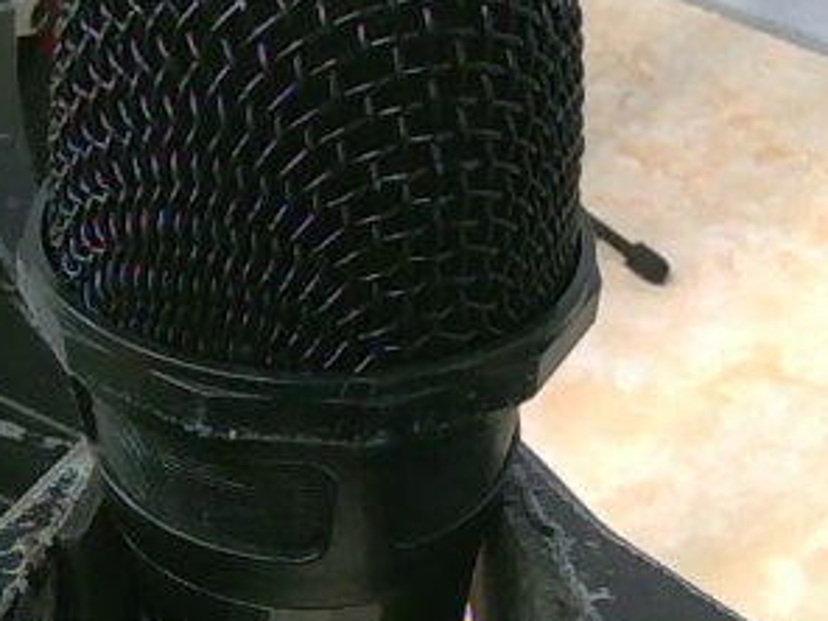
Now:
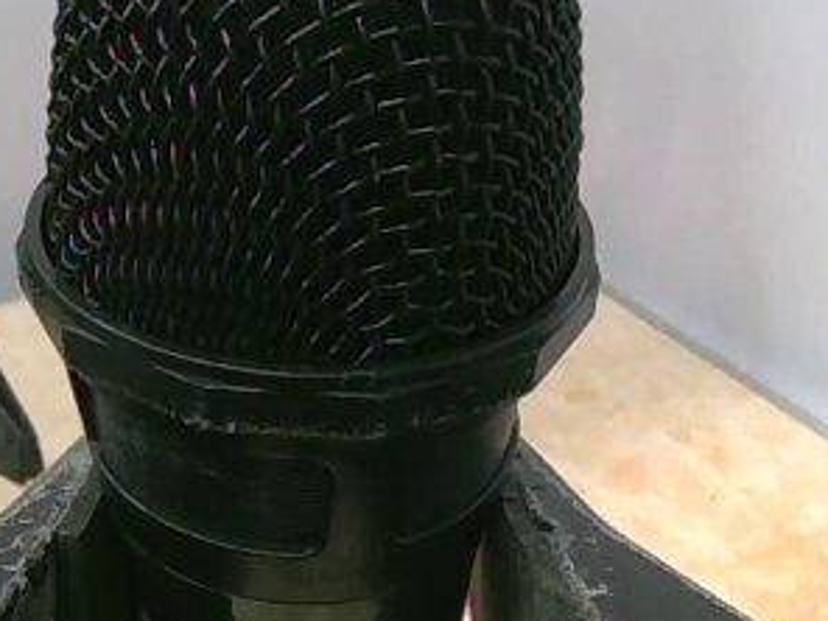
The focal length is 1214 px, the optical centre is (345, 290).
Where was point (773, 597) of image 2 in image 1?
out of view
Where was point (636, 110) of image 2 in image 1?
out of view
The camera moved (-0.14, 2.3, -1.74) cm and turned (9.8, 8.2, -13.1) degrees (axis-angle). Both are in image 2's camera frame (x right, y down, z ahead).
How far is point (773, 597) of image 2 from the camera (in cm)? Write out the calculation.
Match in image 1: out of view, so can't triangulate
Depth by eye ≈ 55.7 cm
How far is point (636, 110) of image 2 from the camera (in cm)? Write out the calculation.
Match in image 1: out of view, so can't triangulate
Depth by eye ≈ 78.2 cm
